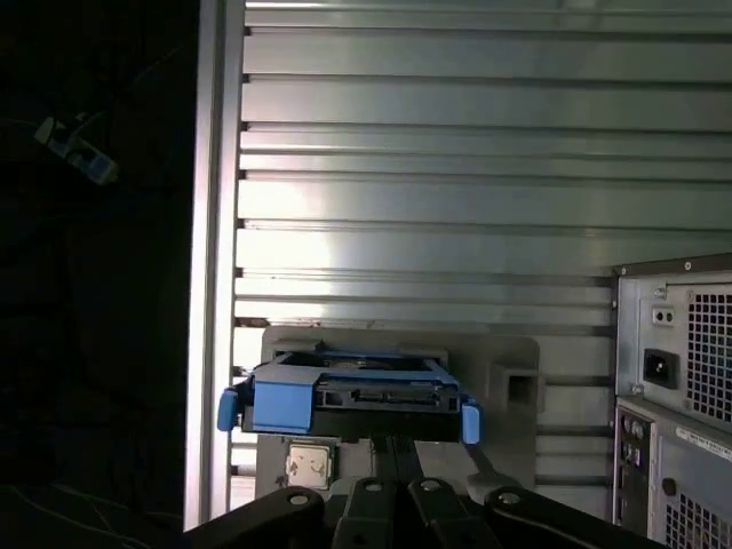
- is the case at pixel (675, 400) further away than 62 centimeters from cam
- no
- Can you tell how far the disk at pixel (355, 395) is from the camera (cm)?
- about 21 centimeters
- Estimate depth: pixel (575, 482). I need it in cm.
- about 36 centimeters
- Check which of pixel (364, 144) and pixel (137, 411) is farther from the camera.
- pixel (137, 411)
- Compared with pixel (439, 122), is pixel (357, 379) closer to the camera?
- yes
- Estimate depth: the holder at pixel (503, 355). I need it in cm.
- about 35 centimeters
